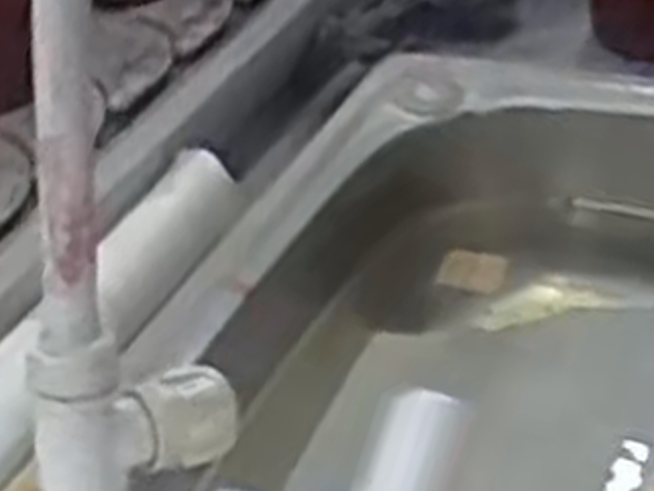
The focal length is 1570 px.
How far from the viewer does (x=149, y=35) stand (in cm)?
96.2

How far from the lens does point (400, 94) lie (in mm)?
931

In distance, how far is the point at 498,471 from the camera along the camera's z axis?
0.785 metres

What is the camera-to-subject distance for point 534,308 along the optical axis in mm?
906

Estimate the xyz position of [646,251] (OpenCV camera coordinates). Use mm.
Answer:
(183, 4, 921)

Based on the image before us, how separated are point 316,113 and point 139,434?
0.398 m

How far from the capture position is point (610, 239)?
3.055 feet

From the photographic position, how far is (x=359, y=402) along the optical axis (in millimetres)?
799

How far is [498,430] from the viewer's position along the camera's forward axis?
79.2cm

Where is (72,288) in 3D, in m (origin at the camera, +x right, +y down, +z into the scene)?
(-0.093, 0.016, 0.573)

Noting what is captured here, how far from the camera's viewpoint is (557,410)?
801 mm

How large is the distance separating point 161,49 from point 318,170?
0.131 meters

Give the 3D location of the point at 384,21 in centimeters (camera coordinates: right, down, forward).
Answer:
(3.4, -13.6, 96.6)

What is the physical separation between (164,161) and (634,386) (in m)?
0.273

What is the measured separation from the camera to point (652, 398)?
80.0 cm
